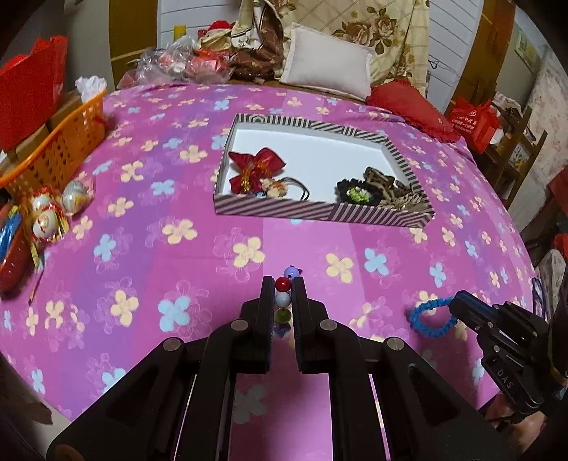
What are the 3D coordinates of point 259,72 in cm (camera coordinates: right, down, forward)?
(-8.6, -63.9, 70.4)

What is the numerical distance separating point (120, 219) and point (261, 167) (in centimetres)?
21.4

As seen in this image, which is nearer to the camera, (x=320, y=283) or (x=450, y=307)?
(x=450, y=307)

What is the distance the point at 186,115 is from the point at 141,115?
0.140 metres

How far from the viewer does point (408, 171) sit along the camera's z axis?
354mm

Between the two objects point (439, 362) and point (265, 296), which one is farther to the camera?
point (439, 362)

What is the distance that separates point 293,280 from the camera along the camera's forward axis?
11.6 centimetres

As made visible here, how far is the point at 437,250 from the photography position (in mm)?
290

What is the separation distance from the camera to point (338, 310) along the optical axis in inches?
8.60

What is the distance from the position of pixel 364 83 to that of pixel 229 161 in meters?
0.833

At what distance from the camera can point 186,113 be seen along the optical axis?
17.25 inches

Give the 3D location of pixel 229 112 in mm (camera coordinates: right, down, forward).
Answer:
(-121, -281, 452)

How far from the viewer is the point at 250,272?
0.763 feet

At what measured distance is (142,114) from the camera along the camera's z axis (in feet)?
1.392

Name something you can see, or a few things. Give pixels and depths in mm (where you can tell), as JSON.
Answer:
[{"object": "red cushion", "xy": [408, 103], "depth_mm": 654}, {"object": "white pillow", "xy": [327, 64], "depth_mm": 720}, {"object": "red bag", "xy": [476, 122]}, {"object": "orange basket", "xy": [60, 149]}, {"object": "red flower clip", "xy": [256, 168], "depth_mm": 291}, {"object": "striped tray", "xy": [320, 209], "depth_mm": 267}]

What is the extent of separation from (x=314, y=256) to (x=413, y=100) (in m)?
0.871

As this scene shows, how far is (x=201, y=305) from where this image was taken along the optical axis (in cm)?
20.2

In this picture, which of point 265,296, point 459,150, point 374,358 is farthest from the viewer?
point 459,150
